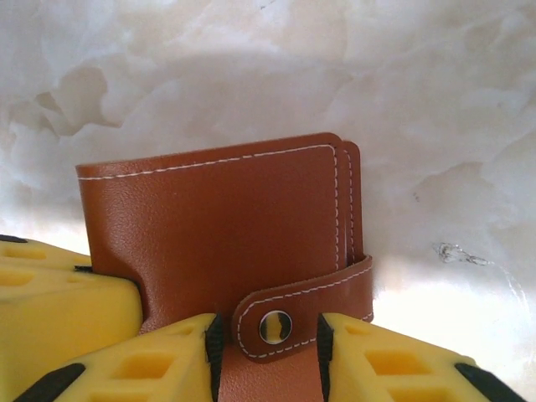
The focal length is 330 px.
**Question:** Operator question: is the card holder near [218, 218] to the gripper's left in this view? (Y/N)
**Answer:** Y

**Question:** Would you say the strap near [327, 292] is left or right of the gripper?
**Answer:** right

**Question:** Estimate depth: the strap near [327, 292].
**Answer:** 3.9 inches

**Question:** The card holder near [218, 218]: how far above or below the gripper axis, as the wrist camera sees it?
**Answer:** 1.2 inches up

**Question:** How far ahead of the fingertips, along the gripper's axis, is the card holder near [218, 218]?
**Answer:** 0.4 inches

